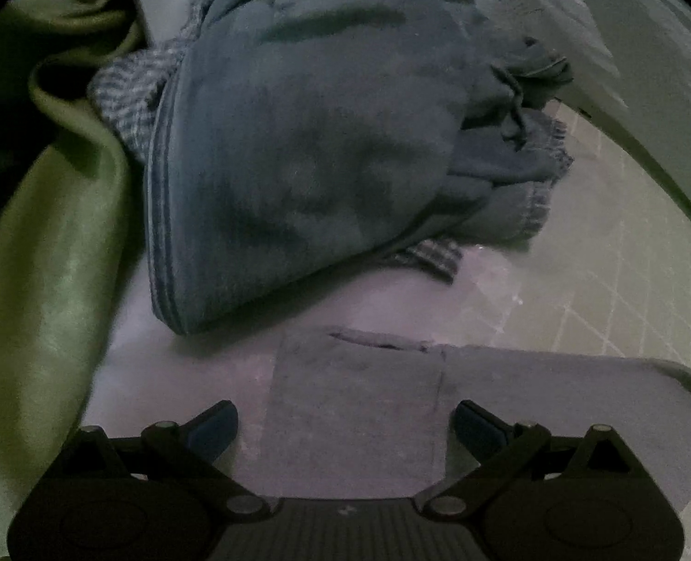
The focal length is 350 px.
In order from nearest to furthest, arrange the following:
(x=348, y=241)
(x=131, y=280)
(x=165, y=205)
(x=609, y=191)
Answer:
(x=165, y=205) → (x=348, y=241) → (x=131, y=280) → (x=609, y=191)

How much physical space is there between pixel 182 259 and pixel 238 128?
62 millimetres

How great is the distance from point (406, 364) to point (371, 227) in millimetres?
67

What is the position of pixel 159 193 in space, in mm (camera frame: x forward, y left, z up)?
(125, 76, 38)

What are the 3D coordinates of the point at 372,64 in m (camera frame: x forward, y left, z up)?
(0.163, -0.015, 0.120)

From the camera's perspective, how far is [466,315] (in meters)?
0.176

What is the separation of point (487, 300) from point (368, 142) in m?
0.106

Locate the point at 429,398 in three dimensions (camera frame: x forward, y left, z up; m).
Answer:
(0.151, -0.040, -0.054)

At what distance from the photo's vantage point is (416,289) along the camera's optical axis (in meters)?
0.183

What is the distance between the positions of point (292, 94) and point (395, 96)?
0.052 metres

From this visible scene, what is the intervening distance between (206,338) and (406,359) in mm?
100

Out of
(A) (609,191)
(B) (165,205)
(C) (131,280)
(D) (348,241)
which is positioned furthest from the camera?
(A) (609,191)

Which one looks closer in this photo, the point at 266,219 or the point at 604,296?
the point at 266,219

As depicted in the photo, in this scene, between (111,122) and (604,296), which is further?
(604,296)

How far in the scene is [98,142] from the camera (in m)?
0.138

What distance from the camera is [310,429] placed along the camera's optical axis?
14.3cm

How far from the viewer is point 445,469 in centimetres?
13.2

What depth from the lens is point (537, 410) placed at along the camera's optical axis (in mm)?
147

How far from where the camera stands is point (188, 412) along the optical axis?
14.2 cm

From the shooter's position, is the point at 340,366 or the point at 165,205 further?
the point at 340,366

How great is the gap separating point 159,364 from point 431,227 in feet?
0.517

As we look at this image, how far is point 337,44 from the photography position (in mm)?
168

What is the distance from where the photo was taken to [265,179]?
0.446ft
